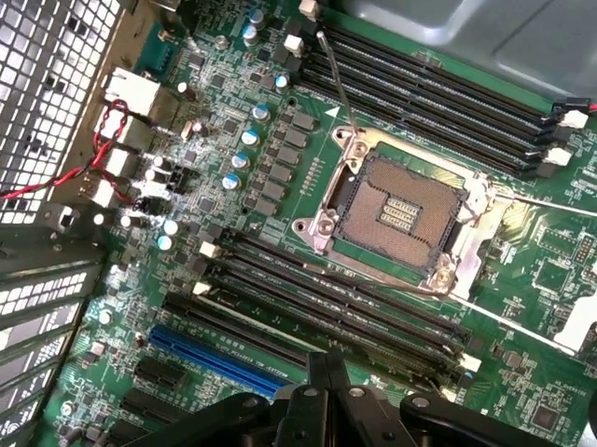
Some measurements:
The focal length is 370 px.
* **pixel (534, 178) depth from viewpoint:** 19.2 cm.
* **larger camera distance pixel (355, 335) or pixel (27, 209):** Pixel (355, 335).
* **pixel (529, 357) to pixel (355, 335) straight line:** 9.8 cm.
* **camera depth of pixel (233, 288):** 20.5 cm.
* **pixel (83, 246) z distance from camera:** 20.2 cm.
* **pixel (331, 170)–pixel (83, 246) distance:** 14.4 cm.
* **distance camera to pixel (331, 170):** 20.6 cm.
